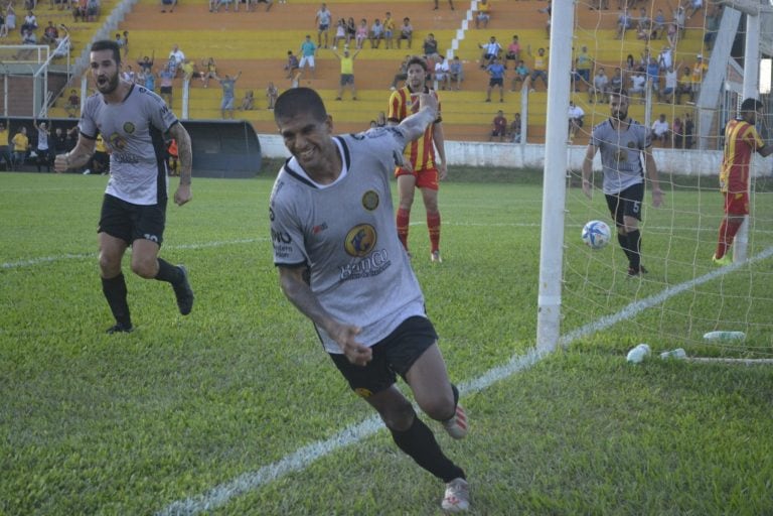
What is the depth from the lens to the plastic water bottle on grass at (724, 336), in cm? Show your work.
Edges: (702, 335), (745, 335)
Real span across the line of sight ≈ 28.6 cm
Span in the image = 745 - 702 = 43 px
Focal length ≈ 940 px
Distance = focal length * real span / span in the image = 940 * 28.6 / 43 = 625.2 cm
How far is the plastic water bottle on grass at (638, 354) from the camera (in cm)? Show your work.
Edges: (627, 361), (649, 346)
Real span across the line of sight ≈ 16.0 cm
Span in the image = sqrt((649 - 627)^2 + (361 - 346)^2) = 27 px
Distance = focal length * real span / span in the image = 940 * 16.0 / 27 = 557.0 cm
